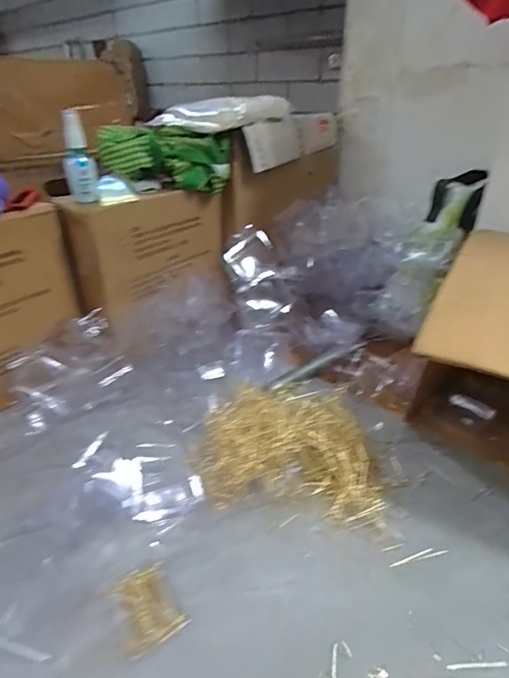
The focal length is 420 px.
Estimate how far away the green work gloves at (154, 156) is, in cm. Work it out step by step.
Edges: (95, 146), (229, 166)
Actual size ≈ 23.4 cm
Apparent size = √((229 - 95)² + (166 - 146)²) = 135 px
Depth = focal length · actual size / apparent size = 420 · 23.4 / 135 = 72.8 cm
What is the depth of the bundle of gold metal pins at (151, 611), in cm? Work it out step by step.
Edges: (128, 573), (166, 641)
Actual size ≈ 7.2 cm
Apparent size = √((166 - 128)² + (641 - 573)²) = 78 px
Depth = focal length · actual size / apparent size = 420 · 7.2 / 78 = 38.8 cm
